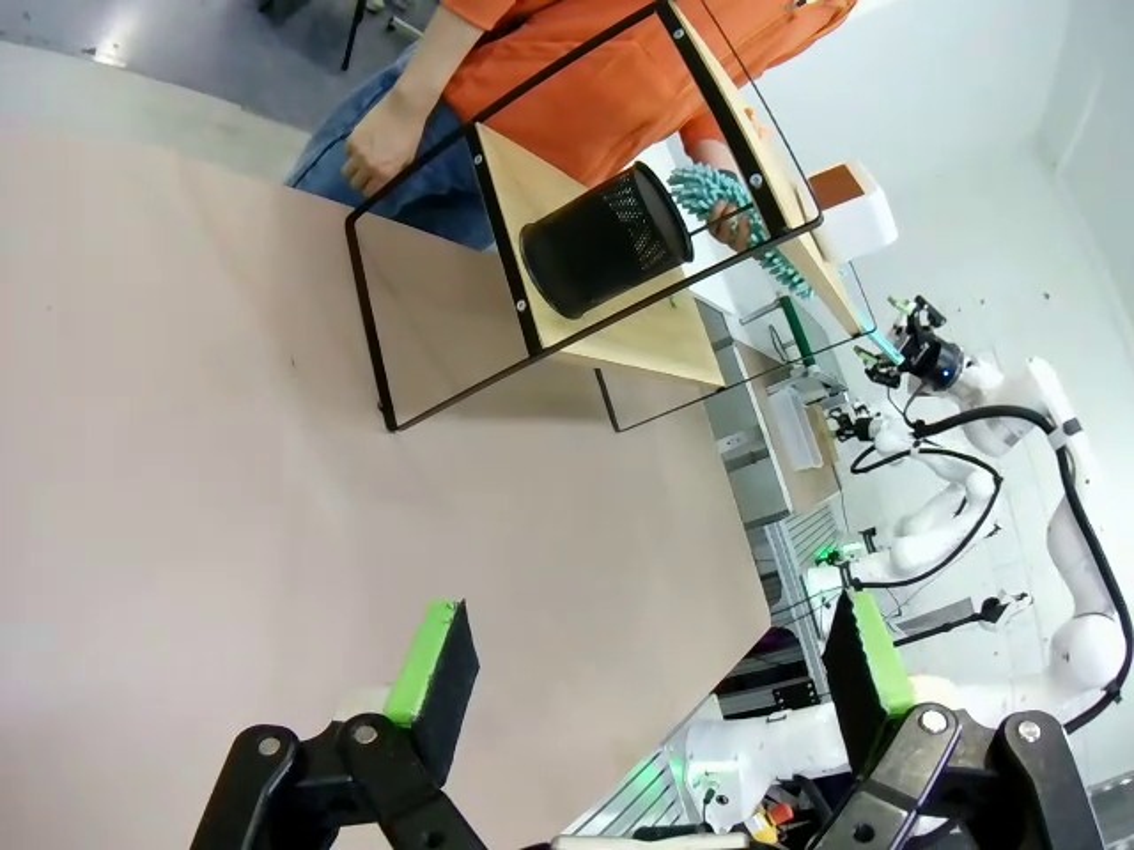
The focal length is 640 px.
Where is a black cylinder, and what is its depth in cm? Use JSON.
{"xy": [621, 234], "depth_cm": 39.9}
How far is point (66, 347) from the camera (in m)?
0.304
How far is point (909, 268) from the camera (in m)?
2.837
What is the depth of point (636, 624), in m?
0.809
